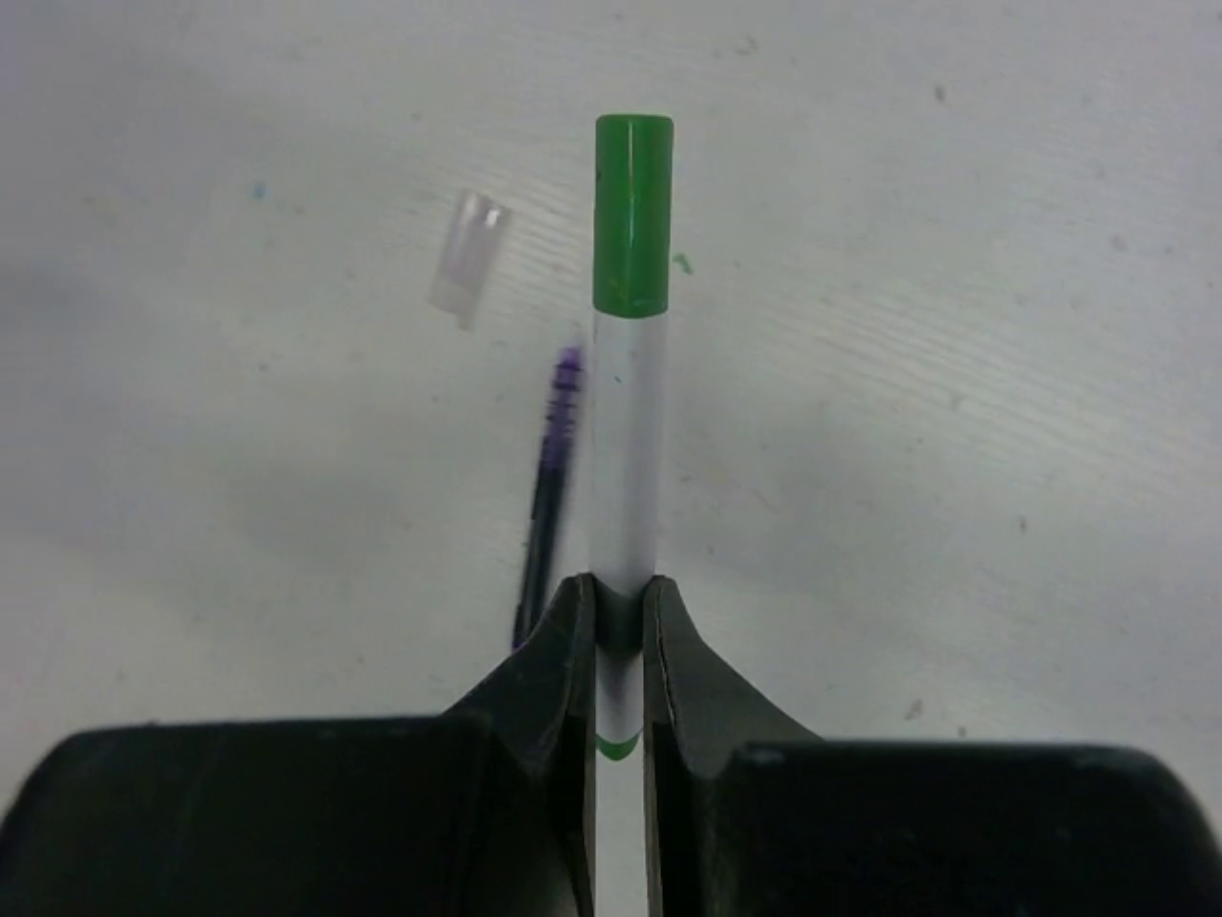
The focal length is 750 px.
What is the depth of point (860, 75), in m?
0.224
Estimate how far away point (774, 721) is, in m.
0.080
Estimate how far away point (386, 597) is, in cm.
27.2
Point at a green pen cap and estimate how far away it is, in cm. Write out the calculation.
Pixel: (634, 144)
Edges: (630, 318), (635, 115)
Span in the image = √((635 − 630)² + (318 − 115)²) = 203 px
True span ≈ 2.9 cm
Distance from the camera = focal length × true span ÷ span in the image = 750 × 2.9 ÷ 203 = 10.7 cm
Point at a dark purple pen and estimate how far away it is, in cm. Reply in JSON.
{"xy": [566, 381], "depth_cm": 24.5}
